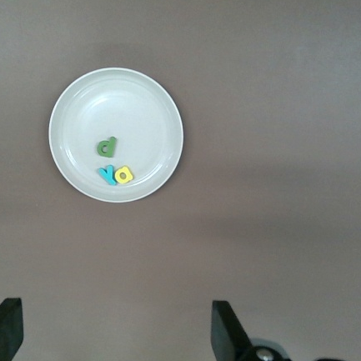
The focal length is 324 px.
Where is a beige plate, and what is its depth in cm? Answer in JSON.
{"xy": [81, 113], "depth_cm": 48.3}
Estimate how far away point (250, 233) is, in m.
0.539
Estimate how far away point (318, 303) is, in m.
0.574
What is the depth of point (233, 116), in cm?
48.6
